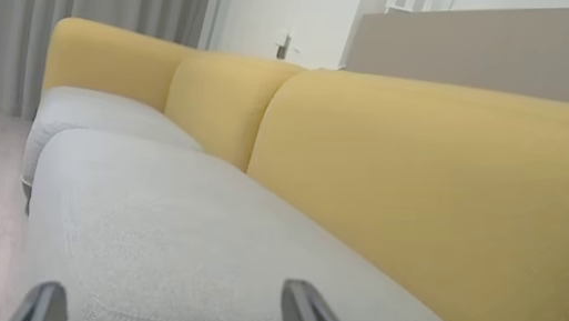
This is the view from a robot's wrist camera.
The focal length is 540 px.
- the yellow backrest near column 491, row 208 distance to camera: 86 centimeters
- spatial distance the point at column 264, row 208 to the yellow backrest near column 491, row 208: 38 centimeters
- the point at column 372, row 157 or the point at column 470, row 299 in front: the point at column 470, row 299
